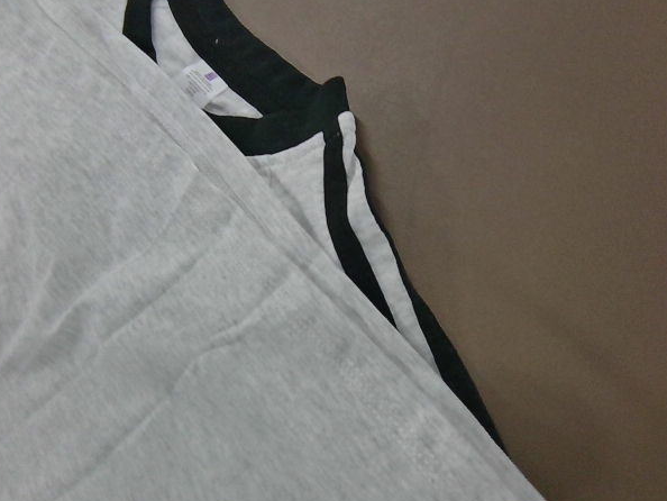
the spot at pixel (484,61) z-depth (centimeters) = 23.5
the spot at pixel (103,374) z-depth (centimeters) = 24.9
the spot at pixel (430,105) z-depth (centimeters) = 23.6
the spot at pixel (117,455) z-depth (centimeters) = 23.8
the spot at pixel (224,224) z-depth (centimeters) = 25.0
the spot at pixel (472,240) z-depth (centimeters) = 21.7
